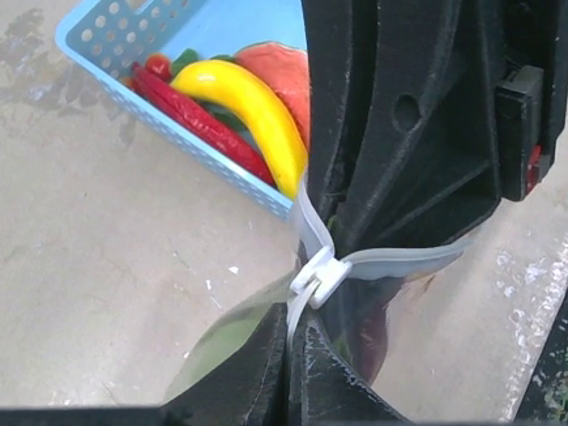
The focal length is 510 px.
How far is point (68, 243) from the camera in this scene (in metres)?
0.41

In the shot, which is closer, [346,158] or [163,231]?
[346,158]

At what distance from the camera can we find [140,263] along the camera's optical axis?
39.8 cm

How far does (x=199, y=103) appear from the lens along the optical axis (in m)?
0.41

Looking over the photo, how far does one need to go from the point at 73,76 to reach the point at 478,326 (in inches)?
15.60

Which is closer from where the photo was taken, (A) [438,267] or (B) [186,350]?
(A) [438,267]

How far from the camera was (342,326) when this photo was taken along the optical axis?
0.16 metres

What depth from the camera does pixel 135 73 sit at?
42.0 cm

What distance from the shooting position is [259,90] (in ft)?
1.27

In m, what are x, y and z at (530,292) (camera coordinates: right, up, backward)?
(0.188, -0.060, -0.371)

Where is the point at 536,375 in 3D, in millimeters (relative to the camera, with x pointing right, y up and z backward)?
(183, -118, -352)

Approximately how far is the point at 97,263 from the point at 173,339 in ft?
0.28

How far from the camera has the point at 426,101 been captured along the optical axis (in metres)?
0.13

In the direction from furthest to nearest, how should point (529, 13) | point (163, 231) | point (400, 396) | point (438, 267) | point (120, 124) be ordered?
1. point (120, 124)
2. point (163, 231)
3. point (400, 396)
4. point (438, 267)
5. point (529, 13)

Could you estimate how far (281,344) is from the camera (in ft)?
0.36

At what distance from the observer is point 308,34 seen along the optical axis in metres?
0.15

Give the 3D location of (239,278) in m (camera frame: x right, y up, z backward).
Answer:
(-0.033, -0.050, -0.389)

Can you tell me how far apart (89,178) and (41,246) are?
0.07 meters

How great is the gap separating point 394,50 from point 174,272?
0.992 feet

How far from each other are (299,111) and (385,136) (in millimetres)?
271

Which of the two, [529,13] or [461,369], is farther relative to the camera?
[461,369]

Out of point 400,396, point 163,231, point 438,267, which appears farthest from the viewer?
point 163,231

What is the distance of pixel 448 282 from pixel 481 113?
0.26 meters
